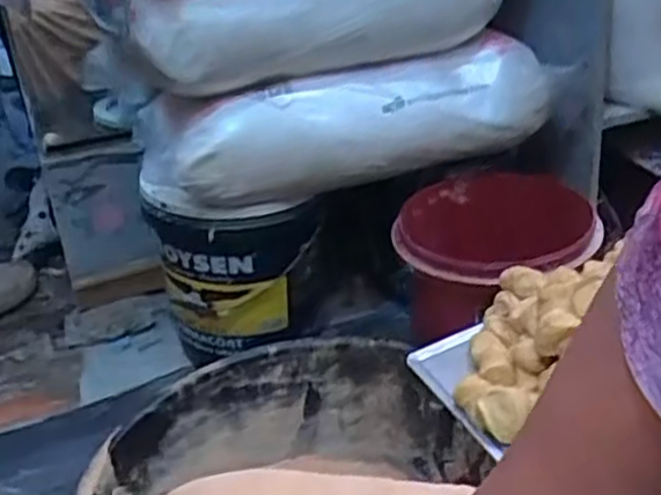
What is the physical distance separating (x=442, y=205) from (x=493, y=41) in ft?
0.826

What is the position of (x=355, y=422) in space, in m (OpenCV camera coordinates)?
(0.037, 0.257, 1.152)

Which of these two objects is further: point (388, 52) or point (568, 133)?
point (568, 133)

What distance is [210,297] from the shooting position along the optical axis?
1267 mm

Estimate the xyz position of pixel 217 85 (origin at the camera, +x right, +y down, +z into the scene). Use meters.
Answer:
(-0.150, -0.215, 1.044)

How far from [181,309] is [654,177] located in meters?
0.831

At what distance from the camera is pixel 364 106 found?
1.115 meters

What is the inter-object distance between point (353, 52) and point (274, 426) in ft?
1.777

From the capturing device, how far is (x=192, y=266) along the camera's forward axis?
124.3cm

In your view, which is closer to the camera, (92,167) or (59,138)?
(92,167)

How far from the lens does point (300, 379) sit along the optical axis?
1.146 m

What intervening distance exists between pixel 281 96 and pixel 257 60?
0.071m

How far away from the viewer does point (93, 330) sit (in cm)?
151.1

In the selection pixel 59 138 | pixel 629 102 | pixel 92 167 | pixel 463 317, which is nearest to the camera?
pixel 463 317

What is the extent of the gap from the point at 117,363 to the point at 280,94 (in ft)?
2.134

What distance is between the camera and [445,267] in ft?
3.458

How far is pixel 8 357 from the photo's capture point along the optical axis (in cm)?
150.0

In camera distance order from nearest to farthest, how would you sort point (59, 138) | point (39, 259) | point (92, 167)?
point (92, 167)
point (39, 259)
point (59, 138)

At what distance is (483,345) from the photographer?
82.4cm

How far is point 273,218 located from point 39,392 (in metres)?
0.558

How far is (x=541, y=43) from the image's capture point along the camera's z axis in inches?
45.46

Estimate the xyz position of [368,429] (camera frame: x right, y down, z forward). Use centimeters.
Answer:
(5.6, 26.8, 115.2)

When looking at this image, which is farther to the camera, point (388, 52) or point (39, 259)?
point (39, 259)
